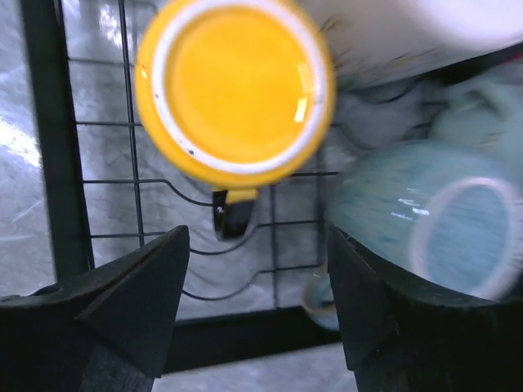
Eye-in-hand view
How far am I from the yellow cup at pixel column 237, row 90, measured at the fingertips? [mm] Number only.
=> 64
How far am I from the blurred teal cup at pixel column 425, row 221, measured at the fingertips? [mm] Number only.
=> 84
